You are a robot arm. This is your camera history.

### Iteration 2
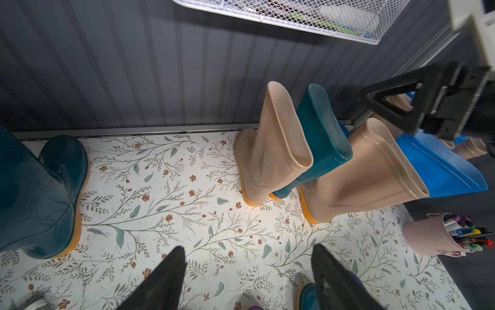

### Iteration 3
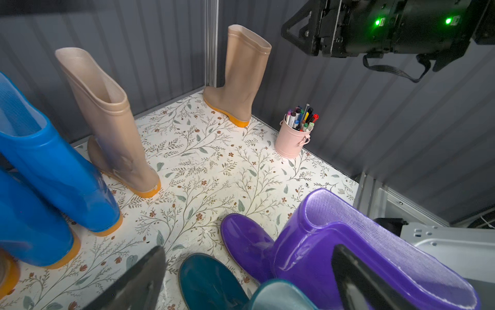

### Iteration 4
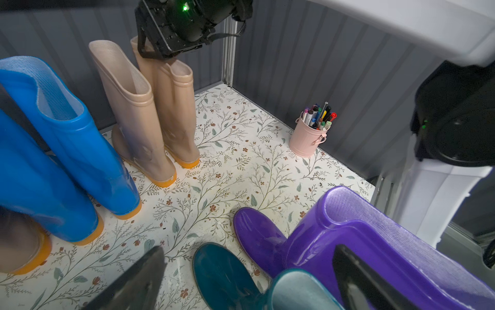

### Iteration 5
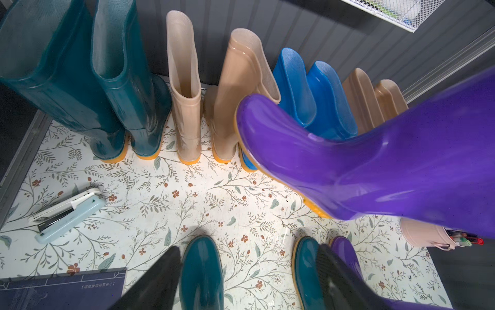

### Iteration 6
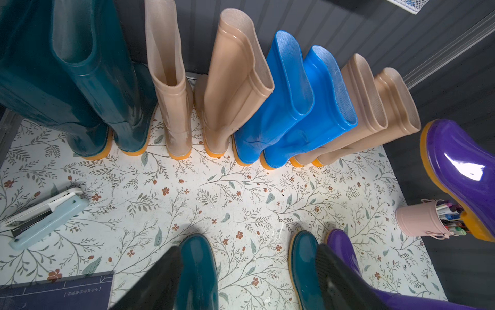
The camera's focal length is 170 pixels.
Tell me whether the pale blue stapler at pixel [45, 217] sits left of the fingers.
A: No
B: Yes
B
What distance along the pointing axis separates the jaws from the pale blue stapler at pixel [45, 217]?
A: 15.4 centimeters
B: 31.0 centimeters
A
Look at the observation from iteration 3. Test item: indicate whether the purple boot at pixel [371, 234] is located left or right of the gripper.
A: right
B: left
A
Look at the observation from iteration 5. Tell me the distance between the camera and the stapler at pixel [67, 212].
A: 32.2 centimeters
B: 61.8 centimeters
A
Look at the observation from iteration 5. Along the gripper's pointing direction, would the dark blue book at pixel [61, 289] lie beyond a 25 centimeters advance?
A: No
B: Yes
A
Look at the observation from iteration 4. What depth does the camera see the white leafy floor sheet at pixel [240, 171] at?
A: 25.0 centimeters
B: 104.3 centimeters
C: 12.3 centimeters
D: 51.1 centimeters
D
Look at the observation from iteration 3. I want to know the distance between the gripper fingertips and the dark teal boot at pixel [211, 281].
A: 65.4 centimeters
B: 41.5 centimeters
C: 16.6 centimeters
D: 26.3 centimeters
D
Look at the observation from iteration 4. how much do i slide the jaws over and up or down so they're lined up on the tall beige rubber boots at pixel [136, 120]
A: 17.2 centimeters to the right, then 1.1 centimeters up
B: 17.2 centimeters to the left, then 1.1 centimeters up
B
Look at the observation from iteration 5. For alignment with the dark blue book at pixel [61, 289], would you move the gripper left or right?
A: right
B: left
B
